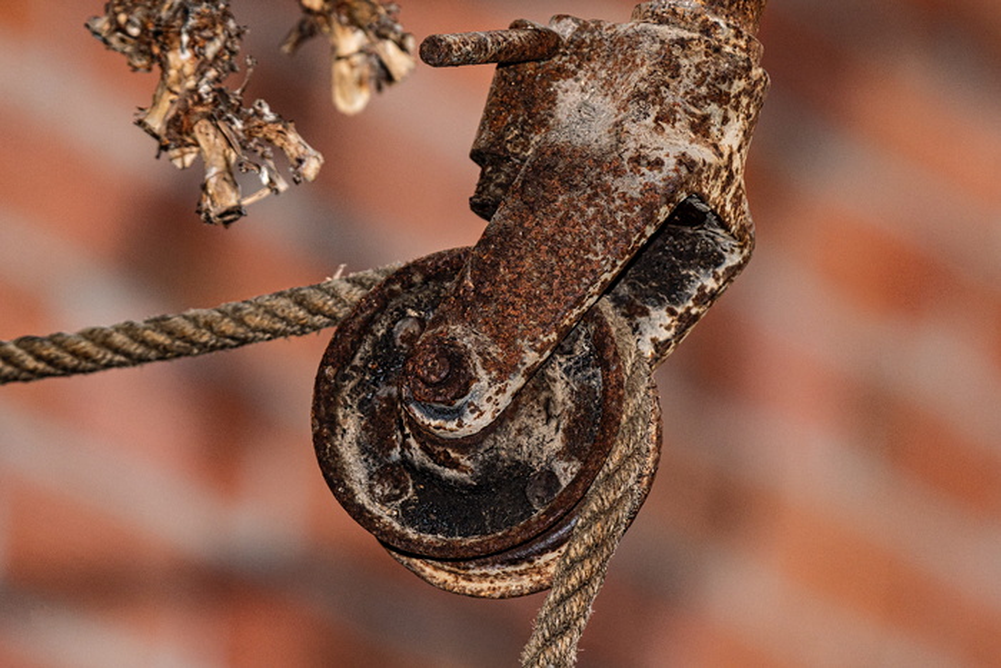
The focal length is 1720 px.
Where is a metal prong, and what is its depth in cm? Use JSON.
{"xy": [491, 46], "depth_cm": 34.7}
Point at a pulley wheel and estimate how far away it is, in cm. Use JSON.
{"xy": [479, 475], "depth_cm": 36.5}
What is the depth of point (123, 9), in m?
0.392
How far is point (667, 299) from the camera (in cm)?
38.1
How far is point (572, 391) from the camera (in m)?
0.362
